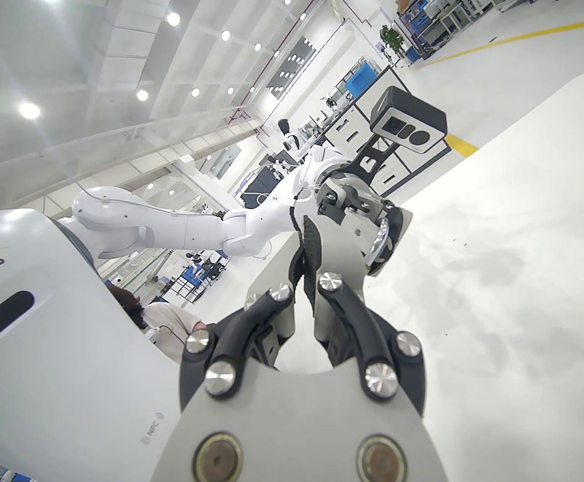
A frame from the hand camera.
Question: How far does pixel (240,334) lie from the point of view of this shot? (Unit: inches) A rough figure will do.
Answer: That's 3 inches.

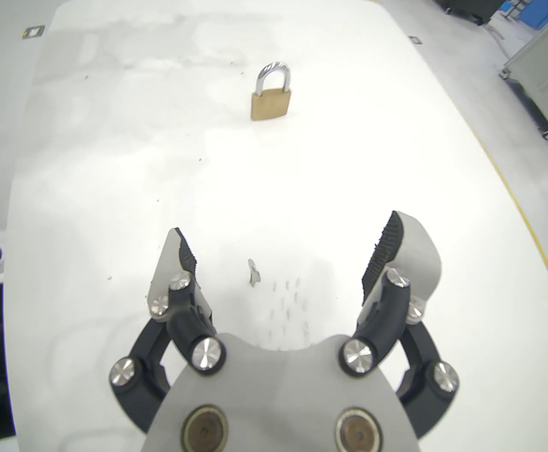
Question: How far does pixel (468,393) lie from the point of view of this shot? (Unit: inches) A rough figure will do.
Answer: That's 7 inches.

